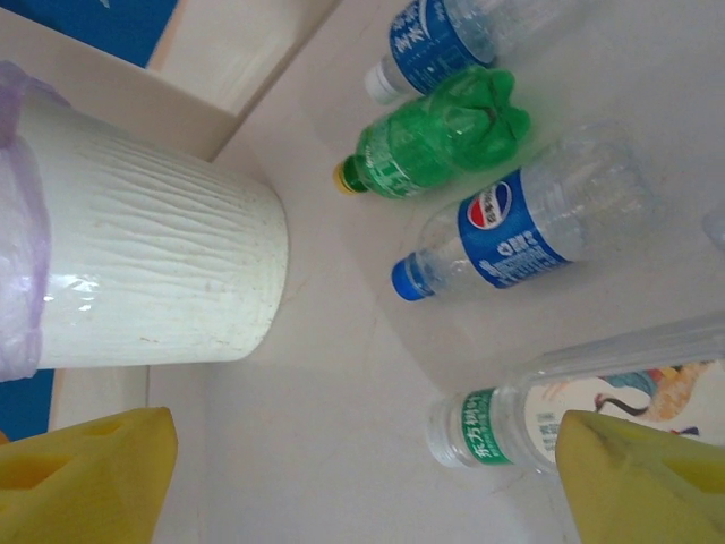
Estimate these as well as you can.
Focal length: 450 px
If this photo were flipped top-to-bottom, on which side would the bin near x=146, y=272 appear, right or left?
Answer:
Left
If the robot turns its camera a little to the right, does the cream-label bottle near x=547, y=406 move toward the middle of the view?
Answer:
Yes
If I poke the pale pink bag near x=17, y=227 on its right side, will it slide toward the centre of the photo?
Answer:
No
Which border of the image, right or left, is nearer to the bin near x=146, y=272?
Answer:
Left
If the gripper must move toward the cream-label bottle near x=547, y=406, should it shift left or right in this view?
Answer:
Right
Holding the blue-label bottle near x=436, y=40 still, which way must the gripper be shifted, right or left as the camera sees it, to end up at the blue-label bottle near x=436, y=40?
Answer:
Right
